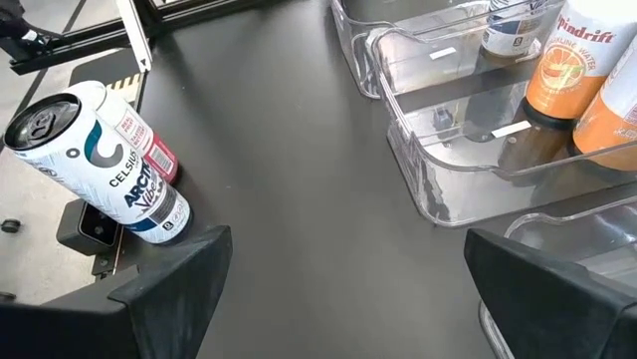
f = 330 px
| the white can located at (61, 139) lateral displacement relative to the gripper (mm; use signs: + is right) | -187 |
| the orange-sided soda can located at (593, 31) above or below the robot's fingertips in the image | above |
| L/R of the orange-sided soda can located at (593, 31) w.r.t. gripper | right |
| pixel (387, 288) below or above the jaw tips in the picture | below |
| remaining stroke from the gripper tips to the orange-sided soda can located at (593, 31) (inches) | 7.1 |
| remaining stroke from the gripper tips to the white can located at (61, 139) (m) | 0.119 |
